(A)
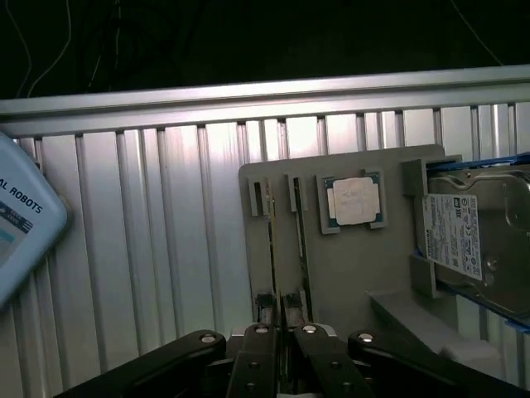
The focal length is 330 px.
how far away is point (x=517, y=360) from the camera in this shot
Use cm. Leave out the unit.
34.7
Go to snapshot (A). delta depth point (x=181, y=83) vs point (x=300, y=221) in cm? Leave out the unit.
81.0
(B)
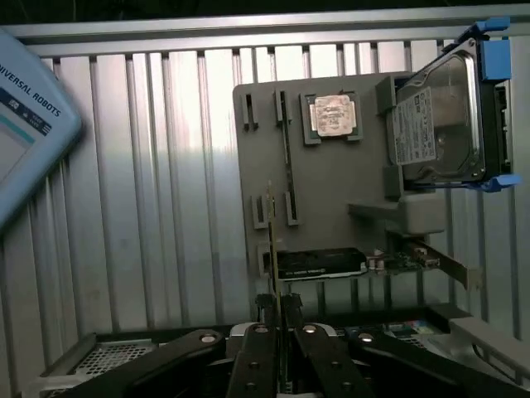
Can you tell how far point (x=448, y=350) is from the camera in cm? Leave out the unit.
30.1
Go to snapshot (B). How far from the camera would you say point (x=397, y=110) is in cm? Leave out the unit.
33.3
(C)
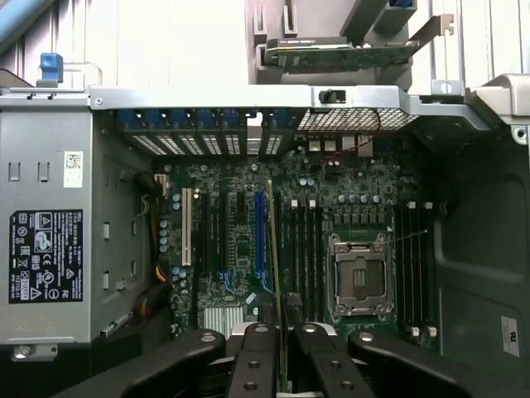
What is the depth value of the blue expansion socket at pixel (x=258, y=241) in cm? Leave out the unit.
37.3
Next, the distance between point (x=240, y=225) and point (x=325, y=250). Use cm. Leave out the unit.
10.3
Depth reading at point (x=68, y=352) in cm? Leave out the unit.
22.6
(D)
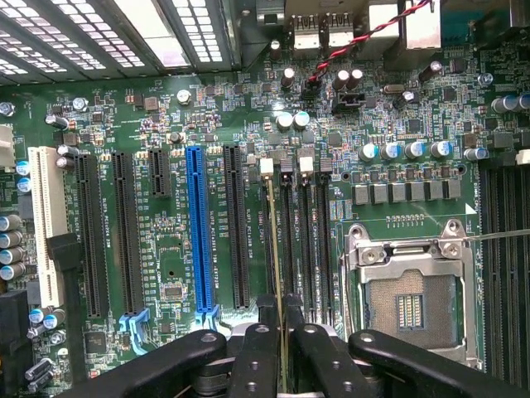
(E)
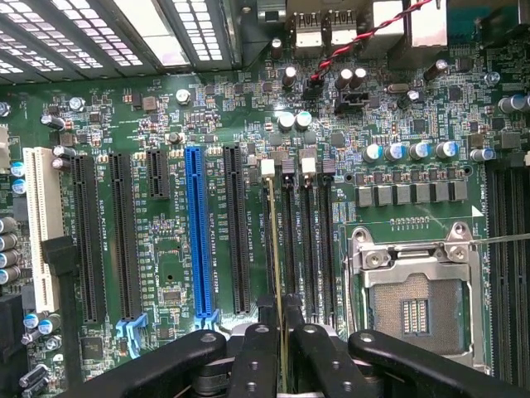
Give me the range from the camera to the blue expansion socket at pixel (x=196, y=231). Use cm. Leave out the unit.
17.4
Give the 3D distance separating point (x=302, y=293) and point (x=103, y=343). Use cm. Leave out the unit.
11.6
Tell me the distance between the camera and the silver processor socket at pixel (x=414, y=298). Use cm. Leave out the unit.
18.1
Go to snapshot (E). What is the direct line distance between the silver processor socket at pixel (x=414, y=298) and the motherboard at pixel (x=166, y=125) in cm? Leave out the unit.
16.9
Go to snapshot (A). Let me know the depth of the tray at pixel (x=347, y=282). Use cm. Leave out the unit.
32.3
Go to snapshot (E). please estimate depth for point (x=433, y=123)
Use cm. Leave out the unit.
18.1
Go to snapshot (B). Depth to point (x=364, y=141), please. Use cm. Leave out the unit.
36.8
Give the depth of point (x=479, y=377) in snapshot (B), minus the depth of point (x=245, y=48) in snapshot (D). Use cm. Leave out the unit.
-10.2
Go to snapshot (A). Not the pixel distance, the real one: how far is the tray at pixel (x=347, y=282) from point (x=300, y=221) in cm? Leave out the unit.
8.1
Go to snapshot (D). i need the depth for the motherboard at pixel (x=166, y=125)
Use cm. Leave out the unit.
18.5
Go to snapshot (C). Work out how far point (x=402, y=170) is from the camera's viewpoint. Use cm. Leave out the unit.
39.4
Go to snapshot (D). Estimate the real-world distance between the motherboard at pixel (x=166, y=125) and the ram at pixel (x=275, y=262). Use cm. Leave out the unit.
9.8
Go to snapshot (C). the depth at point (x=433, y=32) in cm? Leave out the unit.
30.4
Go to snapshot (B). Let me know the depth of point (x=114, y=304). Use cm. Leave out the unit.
36.6
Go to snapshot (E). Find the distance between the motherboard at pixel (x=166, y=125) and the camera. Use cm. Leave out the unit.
18.1
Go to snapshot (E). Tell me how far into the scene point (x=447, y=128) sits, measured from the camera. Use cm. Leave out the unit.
18.1
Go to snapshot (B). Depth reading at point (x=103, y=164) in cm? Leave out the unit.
36.4
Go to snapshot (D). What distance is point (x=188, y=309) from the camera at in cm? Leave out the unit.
18.8
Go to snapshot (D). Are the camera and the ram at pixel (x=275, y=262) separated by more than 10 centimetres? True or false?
True
